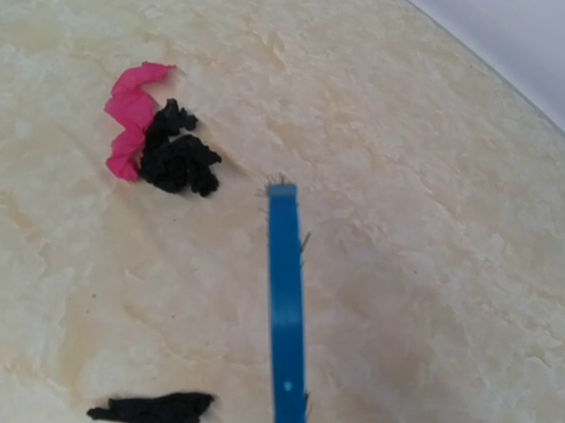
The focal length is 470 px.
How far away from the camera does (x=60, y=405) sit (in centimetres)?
23.4

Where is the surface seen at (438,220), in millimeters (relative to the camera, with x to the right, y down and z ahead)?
(125, 7, 369)

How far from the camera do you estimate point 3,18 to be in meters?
0.347

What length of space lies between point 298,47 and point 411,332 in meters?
0.269

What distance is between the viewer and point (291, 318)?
110 millimetres

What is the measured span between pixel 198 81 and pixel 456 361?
0.290 meters

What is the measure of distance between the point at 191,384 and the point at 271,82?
250mm

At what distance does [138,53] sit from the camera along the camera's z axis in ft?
1.203

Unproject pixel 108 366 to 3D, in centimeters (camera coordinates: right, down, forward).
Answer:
(-9.9, 8.8, 25.2)

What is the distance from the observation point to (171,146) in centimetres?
29.6

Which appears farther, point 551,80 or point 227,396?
point 551,80

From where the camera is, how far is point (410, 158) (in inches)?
15.45

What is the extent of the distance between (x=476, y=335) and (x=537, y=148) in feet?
0.778

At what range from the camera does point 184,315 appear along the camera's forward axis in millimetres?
278

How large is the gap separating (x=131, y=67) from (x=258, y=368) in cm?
24.9

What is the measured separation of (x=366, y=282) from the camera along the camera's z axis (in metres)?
0.324

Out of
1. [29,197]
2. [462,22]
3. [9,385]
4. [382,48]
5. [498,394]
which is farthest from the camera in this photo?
[462,22]

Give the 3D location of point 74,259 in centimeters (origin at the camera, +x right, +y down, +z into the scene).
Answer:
(-12.8, 2.9, 27.5)

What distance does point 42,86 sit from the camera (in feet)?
1.074

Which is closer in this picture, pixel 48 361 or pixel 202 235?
pixel 48 361

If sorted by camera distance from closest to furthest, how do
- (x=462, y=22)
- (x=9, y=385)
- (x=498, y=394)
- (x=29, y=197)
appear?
1. (x=9, y=385)
2. (x=29, y=197)
3. (x=498, y=394)
4. (x=462, y=22)

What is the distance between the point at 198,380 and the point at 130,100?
201 mm

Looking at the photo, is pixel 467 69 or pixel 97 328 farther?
pixel 467 69
